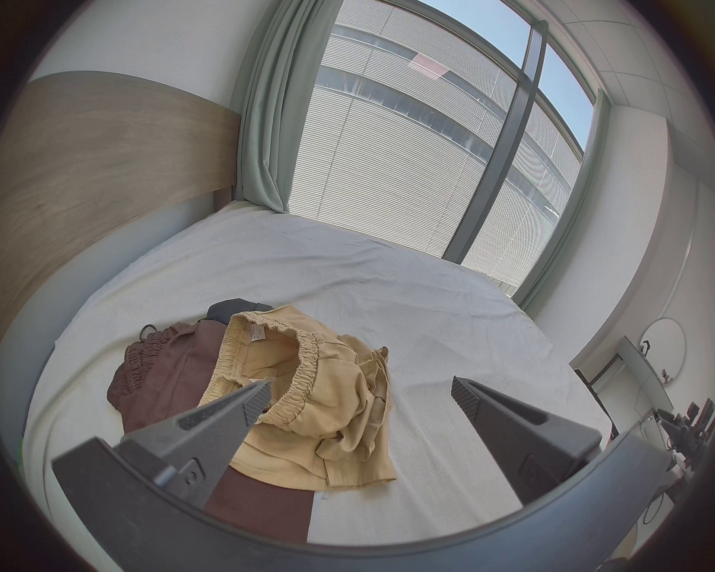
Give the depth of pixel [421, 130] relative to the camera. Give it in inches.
roughly 38.0 inches
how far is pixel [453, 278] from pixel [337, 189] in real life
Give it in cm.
roughly 86.5 centimetres
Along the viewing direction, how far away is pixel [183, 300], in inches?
roughly 12.4 inches
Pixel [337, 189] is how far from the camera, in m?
roughly 1.094 metres
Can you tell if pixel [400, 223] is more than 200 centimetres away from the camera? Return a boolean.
false
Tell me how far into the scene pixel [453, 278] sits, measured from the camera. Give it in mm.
roughly 1048 millimetres
